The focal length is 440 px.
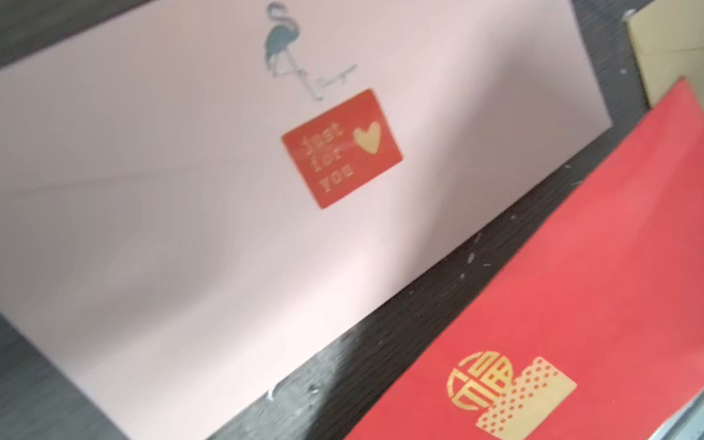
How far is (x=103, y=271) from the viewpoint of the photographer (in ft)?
0.469

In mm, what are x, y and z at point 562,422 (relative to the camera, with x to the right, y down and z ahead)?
(81, 73, 149)

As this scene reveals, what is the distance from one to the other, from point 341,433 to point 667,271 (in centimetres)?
13.3

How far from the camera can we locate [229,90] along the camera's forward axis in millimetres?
148

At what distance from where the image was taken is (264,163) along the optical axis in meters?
0.152

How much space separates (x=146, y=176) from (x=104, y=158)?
1.0 centimetres

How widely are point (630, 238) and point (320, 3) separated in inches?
4.80

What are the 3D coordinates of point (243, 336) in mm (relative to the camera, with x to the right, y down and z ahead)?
(-35, 38, 155)

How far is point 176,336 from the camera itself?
14.9cm

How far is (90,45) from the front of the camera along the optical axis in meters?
0.138

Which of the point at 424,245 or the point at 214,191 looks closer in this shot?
the point at 214,191

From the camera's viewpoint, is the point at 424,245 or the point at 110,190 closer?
the point at 110,190

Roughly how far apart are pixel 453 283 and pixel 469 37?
0.293 ft

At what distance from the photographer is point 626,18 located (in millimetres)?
188

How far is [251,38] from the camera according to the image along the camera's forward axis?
14.9 centimetres

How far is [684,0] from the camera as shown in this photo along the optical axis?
19.7 cm

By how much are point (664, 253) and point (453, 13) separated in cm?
11.0

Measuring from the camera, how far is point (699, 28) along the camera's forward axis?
0.202 metres

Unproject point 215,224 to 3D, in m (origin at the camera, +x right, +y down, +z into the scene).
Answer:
(-0.041, 0.002, 0.150)

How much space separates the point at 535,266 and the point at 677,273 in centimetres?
5.6

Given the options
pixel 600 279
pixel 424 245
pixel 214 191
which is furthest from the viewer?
pixel 424 245

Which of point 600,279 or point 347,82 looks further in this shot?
point 347,82

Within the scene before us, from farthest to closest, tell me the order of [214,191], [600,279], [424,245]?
[424,245], [214,191], [600,279]
